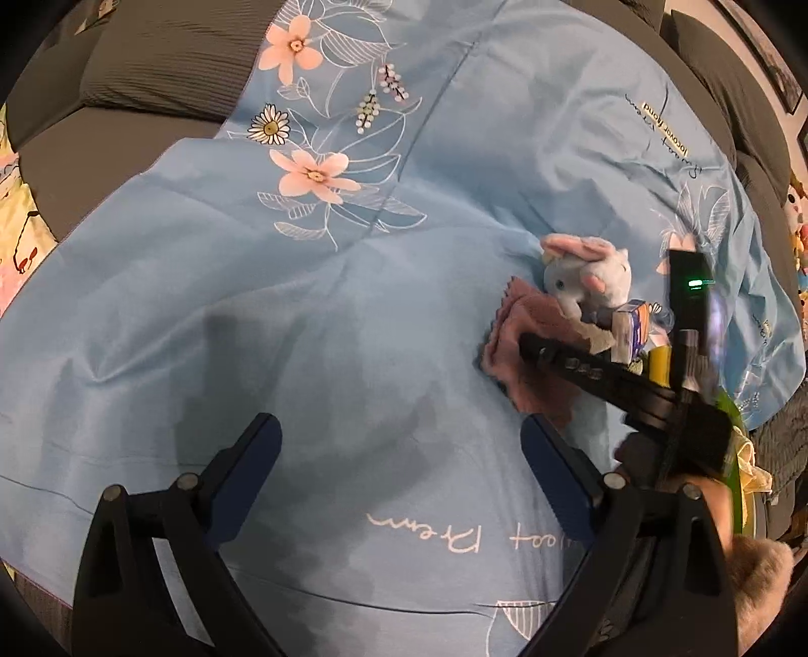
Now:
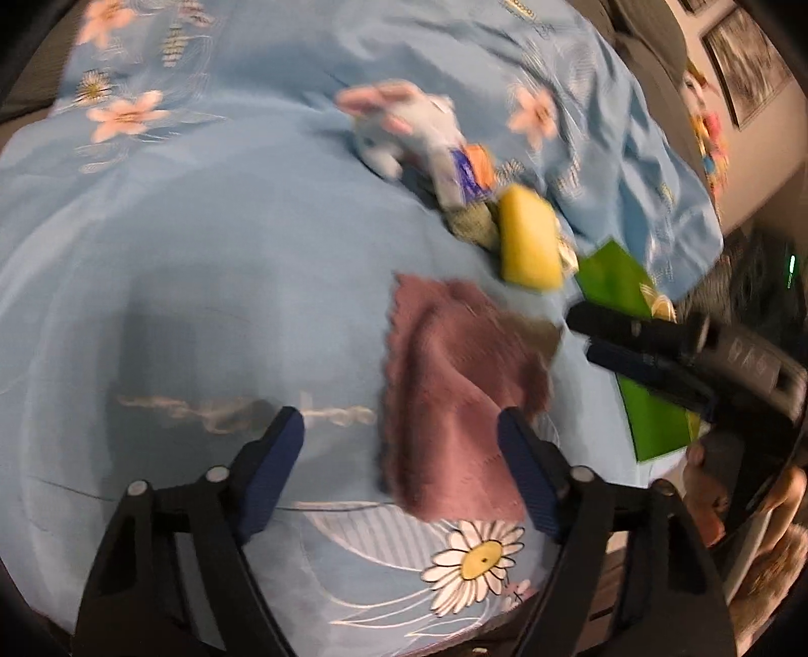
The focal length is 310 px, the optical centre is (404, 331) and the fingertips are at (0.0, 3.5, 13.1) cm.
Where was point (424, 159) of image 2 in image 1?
[605, 313]
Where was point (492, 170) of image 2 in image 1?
[648, 324]
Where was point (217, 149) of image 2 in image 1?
[435, 262]
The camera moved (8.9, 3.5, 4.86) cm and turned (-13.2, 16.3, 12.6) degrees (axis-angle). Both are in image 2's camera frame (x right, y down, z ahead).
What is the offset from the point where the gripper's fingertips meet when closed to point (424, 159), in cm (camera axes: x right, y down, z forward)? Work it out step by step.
Same point in image 1: (605, 313)
Lens distortion: too large to triangulate
Depth by eye ~ 24.7 cm
Right of the camera ~ 1.8 cm
Down from the camera ~ -15.4 cm
Offset = (right, down, depth) - fingertips = (1.8, -15.4, 24.7) - (0.0, 3.5, 13.1) = (1.8, -18.9, 11.6) cm
Would the fingertips close on that exact spot? no
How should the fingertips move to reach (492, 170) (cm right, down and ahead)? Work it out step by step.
Same point in image 1: (648, 324)
Lens distortion: too large to triangulate
Depth by eye ~ 27.3 cm
Right of the camera ~ 8.9 cm
Down from the camera ~ -16.2 cm
Offset = (right, down, depth) - fingertips = (8.9, -16.2, 27.3) - (0.0, 3.5, 13.1) = (8.9, -19.7, 14.2) cm
Would the fingertips close on that exact spot? no
